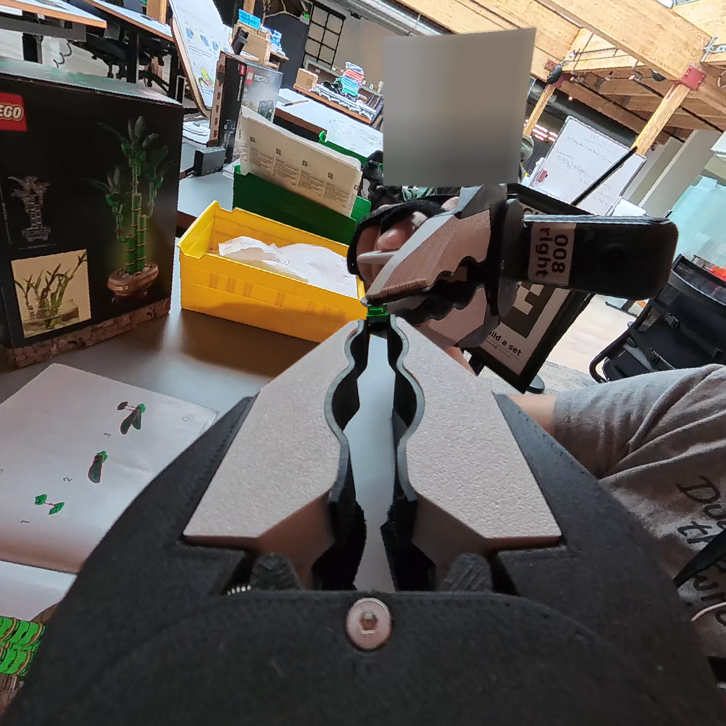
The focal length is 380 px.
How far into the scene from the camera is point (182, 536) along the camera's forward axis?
0.067 m

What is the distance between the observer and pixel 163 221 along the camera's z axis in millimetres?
468

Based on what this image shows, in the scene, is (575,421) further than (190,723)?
Yes

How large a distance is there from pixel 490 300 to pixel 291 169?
0.705 metres

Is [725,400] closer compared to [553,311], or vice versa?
[725,400]

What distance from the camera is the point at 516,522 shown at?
6.6 cm

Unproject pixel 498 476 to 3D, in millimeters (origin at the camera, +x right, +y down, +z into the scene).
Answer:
(27, 22, 74)

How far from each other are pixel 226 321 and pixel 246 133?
43.6cm

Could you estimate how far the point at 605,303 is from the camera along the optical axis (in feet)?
15.424

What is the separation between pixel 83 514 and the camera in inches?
12.63

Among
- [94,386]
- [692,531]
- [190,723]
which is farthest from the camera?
[94,386]

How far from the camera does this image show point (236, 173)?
80.8cm

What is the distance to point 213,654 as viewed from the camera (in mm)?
49

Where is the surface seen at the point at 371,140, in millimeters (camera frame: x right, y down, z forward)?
(46, -1004, 1698)

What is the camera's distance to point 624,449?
0.370 m

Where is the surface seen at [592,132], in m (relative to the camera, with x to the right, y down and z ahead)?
(2.014, -2.021, 3.206)

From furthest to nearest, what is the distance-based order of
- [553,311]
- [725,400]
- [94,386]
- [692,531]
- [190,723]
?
[553,311]
[94,386]
[725,400]
[692,531]
[190,723]

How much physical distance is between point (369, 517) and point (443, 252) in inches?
12.82

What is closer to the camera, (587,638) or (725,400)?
(587,638)

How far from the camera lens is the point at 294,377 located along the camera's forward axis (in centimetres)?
10.3

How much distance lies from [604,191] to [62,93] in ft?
14.007

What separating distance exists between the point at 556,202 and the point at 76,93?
0.591 meters

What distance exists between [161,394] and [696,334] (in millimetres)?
1907
